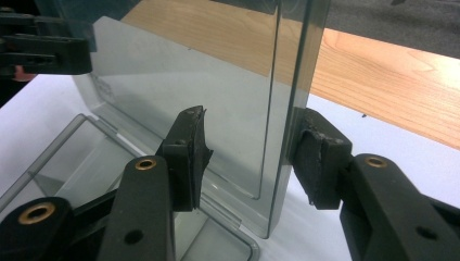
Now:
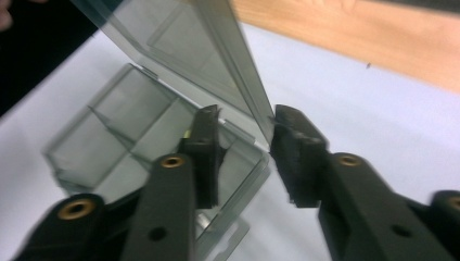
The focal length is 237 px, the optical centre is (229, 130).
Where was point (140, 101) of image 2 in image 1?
[94, 165]
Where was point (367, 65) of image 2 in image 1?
[362, 115]
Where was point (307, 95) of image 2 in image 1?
hidden
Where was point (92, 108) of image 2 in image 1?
[33, 174]
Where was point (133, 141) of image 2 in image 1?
hidden
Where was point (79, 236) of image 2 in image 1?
on the gripper
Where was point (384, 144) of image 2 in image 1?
hidden
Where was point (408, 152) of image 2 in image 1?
hidden
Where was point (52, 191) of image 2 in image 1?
out of view
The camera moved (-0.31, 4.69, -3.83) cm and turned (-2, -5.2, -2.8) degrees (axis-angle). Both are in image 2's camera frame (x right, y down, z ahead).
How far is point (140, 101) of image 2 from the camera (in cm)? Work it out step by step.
Same point in image 1: (94, 165)
Lens distortion: small
Without the rotation = (94, 165) rotated by (2, 5.2, 2.8) degrees = (120, 149)
Disparity in y = 149 - 101 = 48 px
Pixels from centre = 149 - 130 = 19 px
Depth = (focal length * move down - pixels from centre * move ahead) / disparity = (237 * 4.69 - 19 * (-3.83)) / 48 = (1111.53 - (-72.77)) / 48 = 1184.3 / 48 = 24.7 cm
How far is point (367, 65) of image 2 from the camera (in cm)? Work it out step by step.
Same point in image 1: (362, 115)
Lens distortion: small
Without the rotation = (362, 115) rotated by (2, 5.2, 2.8) degrees = (393, 113)
Disparity in y = 113 - 65 = 48 px
Pixels from centre = 113 - 130 = -17 px
Depth = (focal length * move down - pixels from centre * move ahead) / disparity = (237 * 4.69 - (-17) * (-3.83)) / 48 = (1111.53 - 65.11) / 48 = 1046.42 / 48 = 21.8 cm
